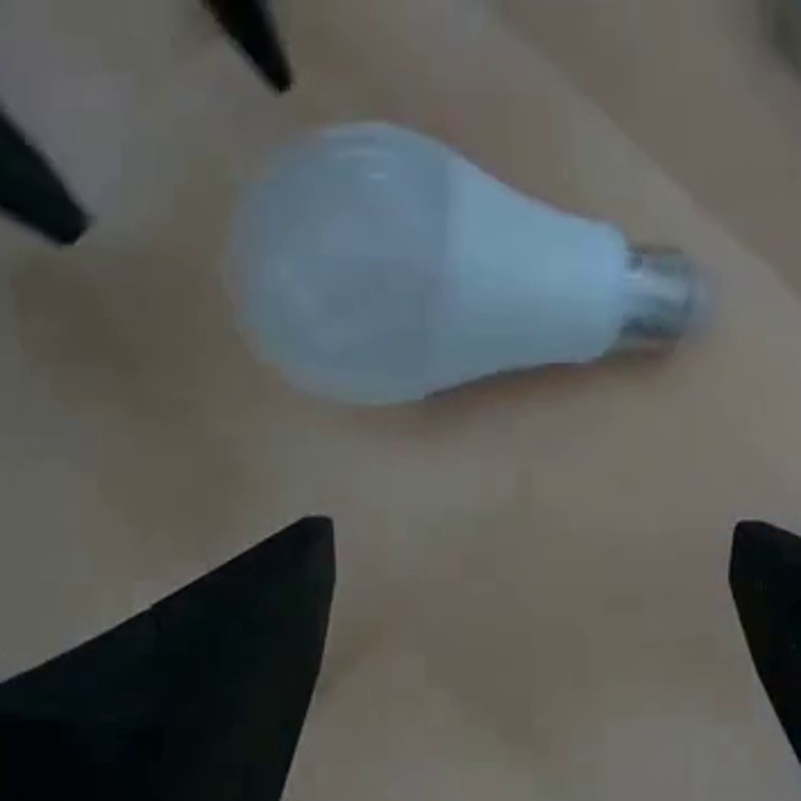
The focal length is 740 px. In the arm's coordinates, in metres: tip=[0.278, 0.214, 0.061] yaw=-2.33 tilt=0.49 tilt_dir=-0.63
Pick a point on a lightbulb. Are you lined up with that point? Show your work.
Lightbulb: at (423, 282)
Where the gripper would land: (528, 524)
Offset right in the image ≈ -0.020 m
Offset up in the image ≈ 0.047 m
Image right, in the arm's axes = (cos(yaw), sin(yaw)) = (cos(-2.33), sin(-2.33)) = (-0.688, -0.725)
Image up, in the arm's axes = (-sin(yaw), cos(yaw)) = (0.725, -0.688)
Move = offset right × image right + offset up × image up = -0.020 × (-0.688, -0.725) + 0.047 × (0.725, -0.688) = (0.048, -0.018) m
New position = tip + move = (0.278, 0.214) + (0.048, -0.018) = (0.326, 0.196) m
Length of the move = √(0.048² + (-0.018)²) = 0.051 m
Lined up (within 0.02 m)? 0.051 ≥ 0.02, so no
